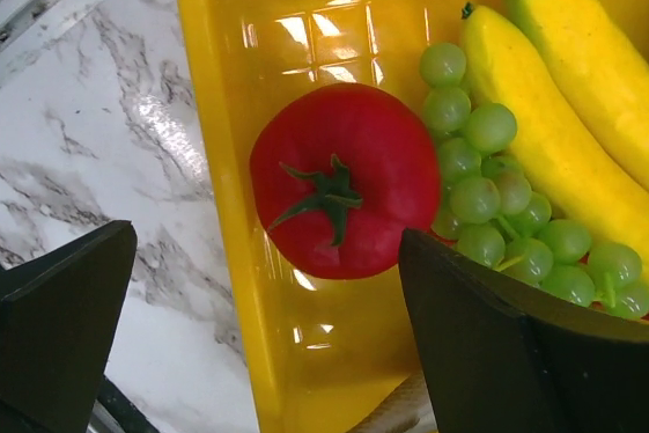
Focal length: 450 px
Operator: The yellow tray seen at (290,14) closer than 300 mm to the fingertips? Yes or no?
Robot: yes
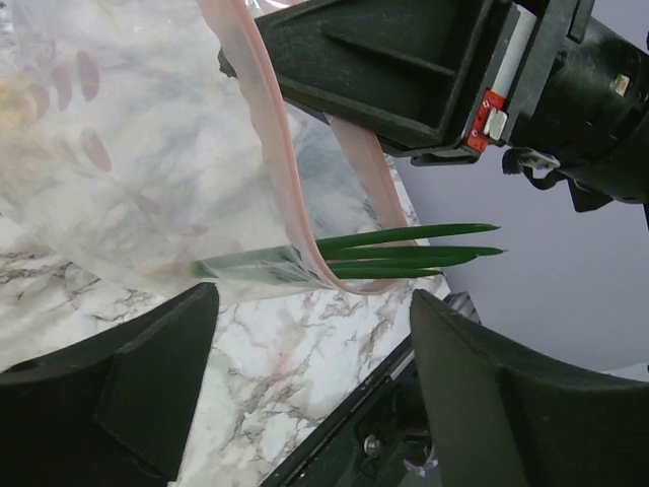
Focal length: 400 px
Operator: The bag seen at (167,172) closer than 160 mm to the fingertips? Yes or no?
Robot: no
